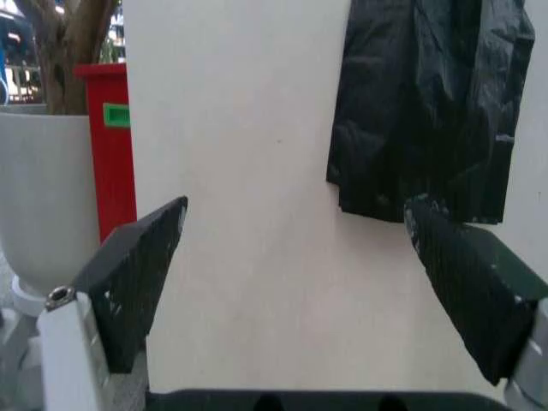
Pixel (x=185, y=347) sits 0.593 metres from the camera.
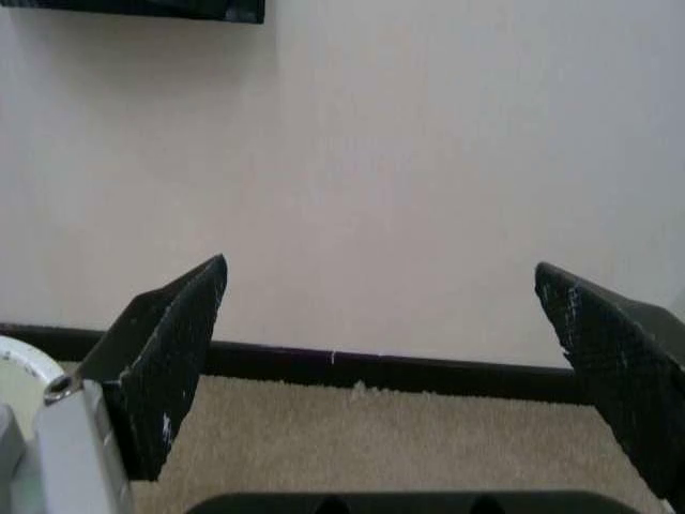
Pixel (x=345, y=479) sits 0.448 metres from the camera.
